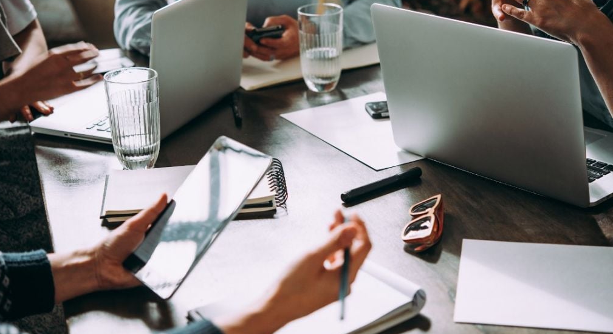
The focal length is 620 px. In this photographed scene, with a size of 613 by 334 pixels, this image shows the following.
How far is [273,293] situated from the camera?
63cm

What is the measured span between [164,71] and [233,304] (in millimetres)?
518

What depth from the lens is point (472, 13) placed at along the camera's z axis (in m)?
3.51

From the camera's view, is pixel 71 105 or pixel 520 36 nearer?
pixel 520 36

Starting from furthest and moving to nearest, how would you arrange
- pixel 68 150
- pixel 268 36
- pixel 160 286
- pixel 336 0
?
pixel 336 0, pixel 268 36, pixel 68 150, pixel 160 286

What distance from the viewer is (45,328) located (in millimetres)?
1597

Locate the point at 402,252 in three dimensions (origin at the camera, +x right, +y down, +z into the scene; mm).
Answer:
(127, 114, 826)

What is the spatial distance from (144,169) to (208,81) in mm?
305

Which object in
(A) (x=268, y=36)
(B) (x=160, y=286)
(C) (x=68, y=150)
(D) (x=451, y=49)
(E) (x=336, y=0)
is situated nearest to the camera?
(B) (x=160, y=286)

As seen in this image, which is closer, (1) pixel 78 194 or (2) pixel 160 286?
(2) pixel 160 286

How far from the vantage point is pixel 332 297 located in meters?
0.65

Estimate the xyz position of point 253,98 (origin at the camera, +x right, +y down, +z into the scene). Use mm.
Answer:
(-114, -147, 1341)

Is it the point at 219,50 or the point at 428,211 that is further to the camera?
the point at 219,50

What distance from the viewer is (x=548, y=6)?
1052 mm

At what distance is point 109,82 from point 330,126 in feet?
1.40

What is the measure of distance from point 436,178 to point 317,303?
1.43ft

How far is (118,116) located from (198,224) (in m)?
0.29

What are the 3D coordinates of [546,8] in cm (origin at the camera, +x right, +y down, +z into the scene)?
(41, -27, 105)

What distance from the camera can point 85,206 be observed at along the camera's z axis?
946 mm

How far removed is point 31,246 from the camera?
5.65 ft

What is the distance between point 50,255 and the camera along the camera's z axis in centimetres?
80

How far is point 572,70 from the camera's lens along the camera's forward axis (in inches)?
31.7

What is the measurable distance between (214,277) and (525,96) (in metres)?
0.50
